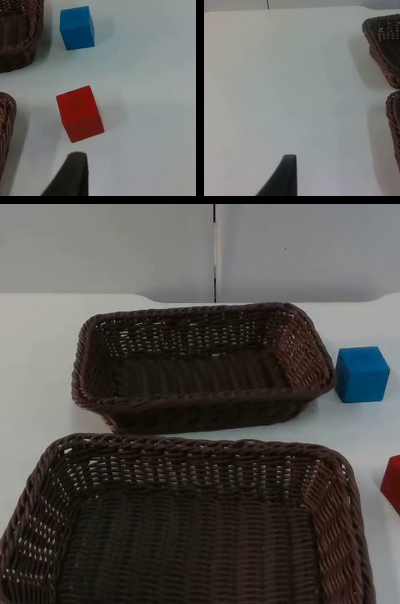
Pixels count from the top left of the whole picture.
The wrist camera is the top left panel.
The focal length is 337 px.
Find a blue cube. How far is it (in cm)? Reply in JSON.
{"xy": [77, 28], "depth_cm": 54.0}
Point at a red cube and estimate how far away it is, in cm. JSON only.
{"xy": [80, 113], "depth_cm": 42.9}
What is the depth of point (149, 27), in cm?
58.3
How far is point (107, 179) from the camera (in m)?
0.418
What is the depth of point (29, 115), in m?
0.501
